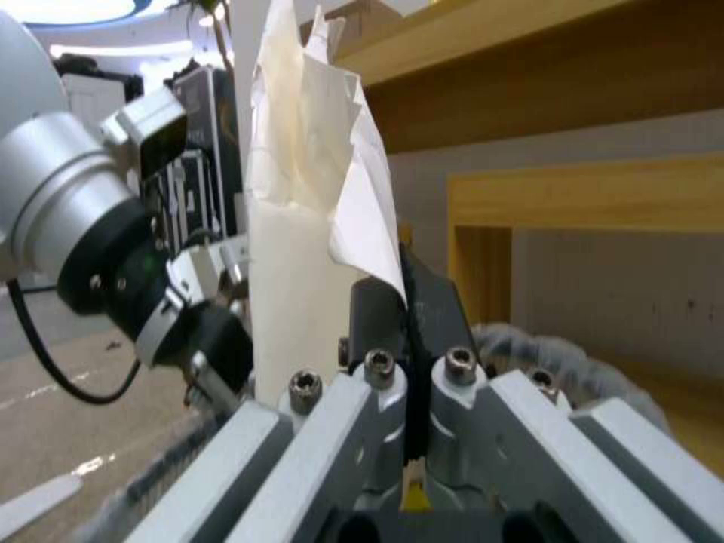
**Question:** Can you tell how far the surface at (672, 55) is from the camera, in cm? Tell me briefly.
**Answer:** The depth of the surface at (672, 55) is 74.1 cm.

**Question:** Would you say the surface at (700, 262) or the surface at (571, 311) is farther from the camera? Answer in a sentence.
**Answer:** Comparing how far the surface at (700, 262) and the surface at (571, 311) are from the camera, the farther is the surface at (571, 311).

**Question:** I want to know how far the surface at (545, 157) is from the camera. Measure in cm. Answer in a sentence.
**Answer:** In camera coordinates, the surface at (545, 157) has a depth of 111.8 cm.

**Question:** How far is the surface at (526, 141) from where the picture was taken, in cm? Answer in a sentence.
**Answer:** In this image, the depth of the surface at (526, 141) is roughly 115.8 cm.

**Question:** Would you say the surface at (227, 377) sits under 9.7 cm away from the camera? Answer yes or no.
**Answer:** No.

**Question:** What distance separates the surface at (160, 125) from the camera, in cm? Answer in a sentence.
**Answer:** The estimated depth of the surface at (160, 125) from the camera is 25.5 cm.

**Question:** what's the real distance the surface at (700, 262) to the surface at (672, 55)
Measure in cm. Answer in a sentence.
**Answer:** A string stretched from the surface at (700, 262) to the surface at (672, 55) would measure 41.3 cm.

